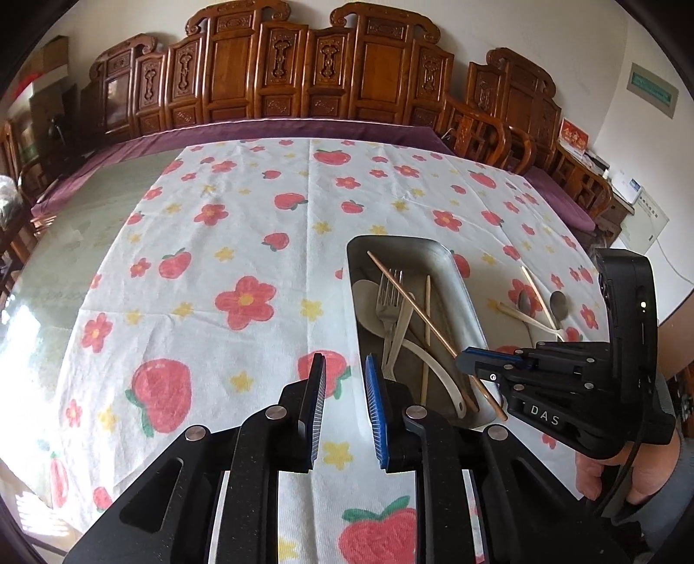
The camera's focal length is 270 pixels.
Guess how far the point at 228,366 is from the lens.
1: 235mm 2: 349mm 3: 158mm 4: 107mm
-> 1
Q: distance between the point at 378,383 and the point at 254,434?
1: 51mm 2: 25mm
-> 1
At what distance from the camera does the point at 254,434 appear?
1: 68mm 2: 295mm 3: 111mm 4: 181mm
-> 1
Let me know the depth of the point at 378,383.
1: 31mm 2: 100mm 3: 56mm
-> 2
